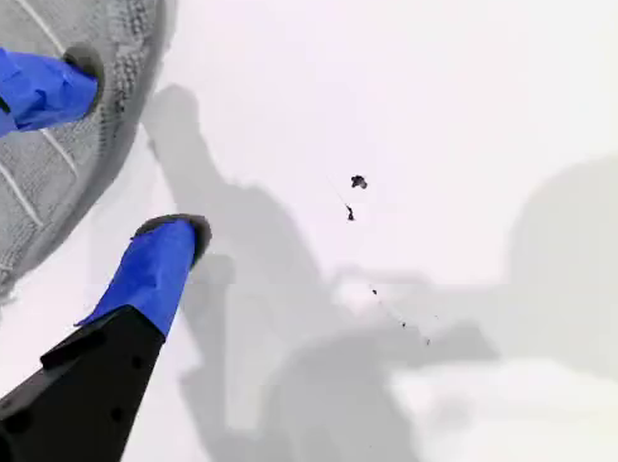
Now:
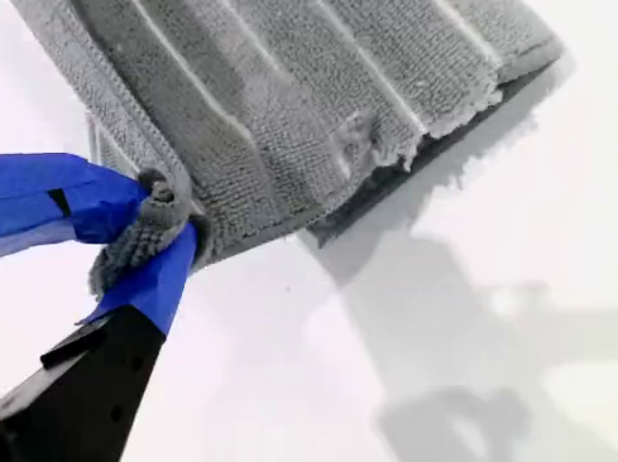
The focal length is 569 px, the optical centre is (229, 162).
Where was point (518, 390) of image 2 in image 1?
out of view
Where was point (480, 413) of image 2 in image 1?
out of view
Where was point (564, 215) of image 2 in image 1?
hidden
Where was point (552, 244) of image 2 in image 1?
hidden
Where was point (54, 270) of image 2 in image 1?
out of view
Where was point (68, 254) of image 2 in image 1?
out of view
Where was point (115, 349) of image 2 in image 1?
on the gripper
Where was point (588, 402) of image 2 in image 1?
out of view
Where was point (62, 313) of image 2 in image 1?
out of view
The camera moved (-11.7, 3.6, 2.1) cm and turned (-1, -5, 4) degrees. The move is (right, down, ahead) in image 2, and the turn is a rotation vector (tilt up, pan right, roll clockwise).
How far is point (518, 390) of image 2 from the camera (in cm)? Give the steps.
Same point in image 1: out of view, so can't triangulate
Depth ≈ 18.4 cm
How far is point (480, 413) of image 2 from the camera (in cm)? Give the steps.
Same point in image 1: out of view, so can't triangulate
Depth ≈ 19.2 cm
